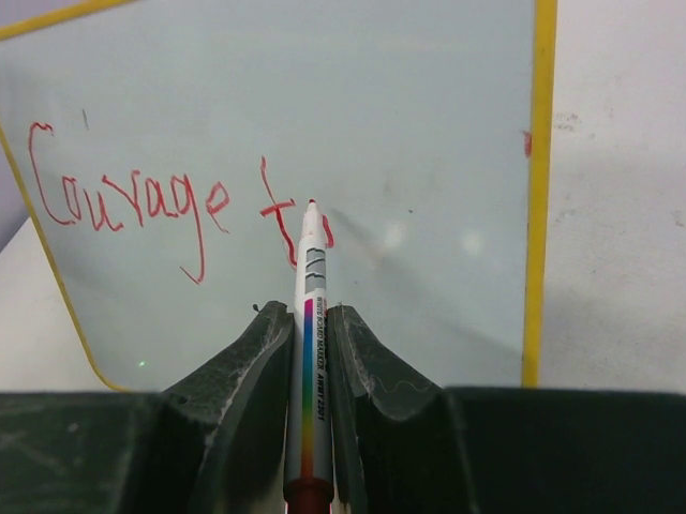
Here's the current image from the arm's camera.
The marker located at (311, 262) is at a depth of 0.158 metres.
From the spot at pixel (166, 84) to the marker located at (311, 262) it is 0.136 metres.
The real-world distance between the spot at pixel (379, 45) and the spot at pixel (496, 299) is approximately 0.110 metres.
